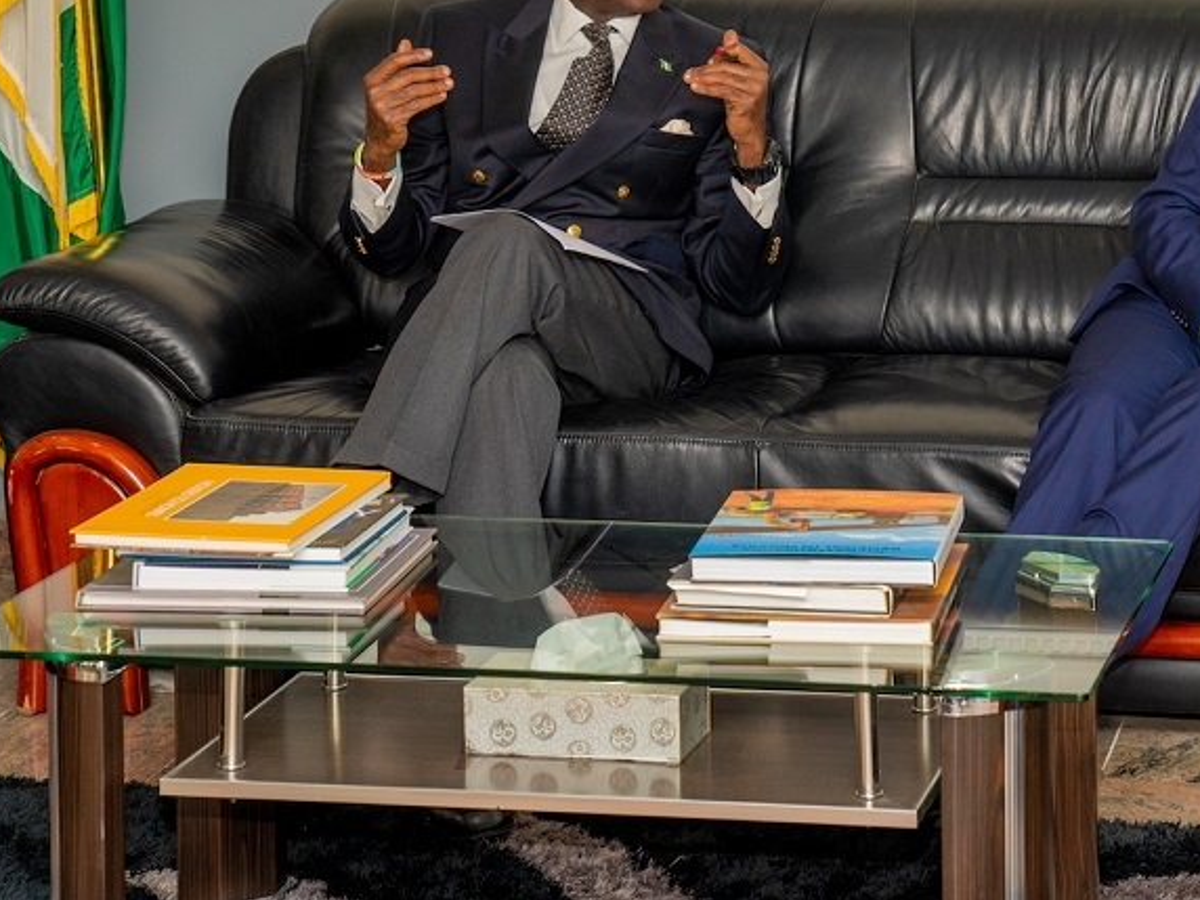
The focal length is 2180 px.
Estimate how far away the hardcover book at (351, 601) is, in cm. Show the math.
Edges: (79, 594), (429, 554)
Actual size ~ 35.5 cm
Size in pixels = sqrt((429 - 79)**2 + (594 - 554)**2) = 352 px
Distance = focal length * actual size / size in pixels = 2180 * 35.5 / 352 = 219.9 cm
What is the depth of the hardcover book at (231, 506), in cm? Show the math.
Edges: (74, 539), (388, 474)
Actual size ~ 33.4 cm
Size in pixels = sqrt((388 - 74)**2 + (539 - 474)**2) = 321 px
Distance = focal length * actual size / size in pixels = 2180 * 33.4 / 321 = 226.8 cm
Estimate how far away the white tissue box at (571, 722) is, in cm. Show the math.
Edges: (462, 716), (711, 727)
Actual size ~ 25.7 cm
Size in pixels = sqrt((711 - 462)**2 + (727 - 716)**2) = 249 px
Distance = focal length * actual size / size in pixels = 2180 * 25.7 / 249 = 225.0 cm
